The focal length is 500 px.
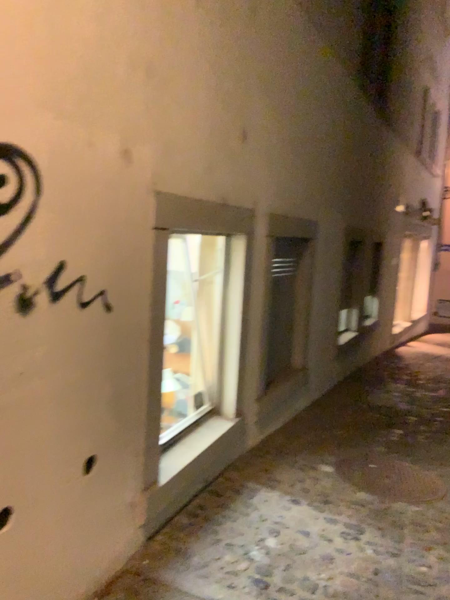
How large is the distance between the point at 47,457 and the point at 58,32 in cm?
125

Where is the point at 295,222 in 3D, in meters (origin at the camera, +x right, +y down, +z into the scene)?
(0.52, -0.51, 3.64)

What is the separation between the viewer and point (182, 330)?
2492 millimetres

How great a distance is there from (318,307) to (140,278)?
2741mm

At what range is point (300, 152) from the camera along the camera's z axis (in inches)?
139

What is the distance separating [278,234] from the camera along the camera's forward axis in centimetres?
339

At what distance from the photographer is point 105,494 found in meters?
1.88

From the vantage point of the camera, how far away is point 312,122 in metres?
3.70

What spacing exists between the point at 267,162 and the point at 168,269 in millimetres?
1243

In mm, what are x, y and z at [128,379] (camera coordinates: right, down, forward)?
(-371, 336, 1952)

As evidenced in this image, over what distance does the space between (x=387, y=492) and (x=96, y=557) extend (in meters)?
1.86

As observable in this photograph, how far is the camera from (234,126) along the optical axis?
8.49ft

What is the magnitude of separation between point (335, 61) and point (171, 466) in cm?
344

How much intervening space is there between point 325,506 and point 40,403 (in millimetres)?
1850

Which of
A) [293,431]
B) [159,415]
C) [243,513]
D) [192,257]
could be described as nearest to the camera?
[159,415]

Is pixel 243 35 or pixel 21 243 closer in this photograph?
pixel 21 243

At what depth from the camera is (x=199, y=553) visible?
2.19 metres

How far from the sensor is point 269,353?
359 cm

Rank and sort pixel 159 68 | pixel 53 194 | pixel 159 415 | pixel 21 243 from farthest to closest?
pixel 159 415
pixel 159 68
pixel 53 194
pixel 21 243

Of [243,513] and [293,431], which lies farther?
[293,431]

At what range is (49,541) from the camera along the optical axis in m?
1.60

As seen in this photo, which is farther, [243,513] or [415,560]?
[243,513]

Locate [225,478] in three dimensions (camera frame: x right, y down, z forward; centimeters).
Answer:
(1, 107, 290)
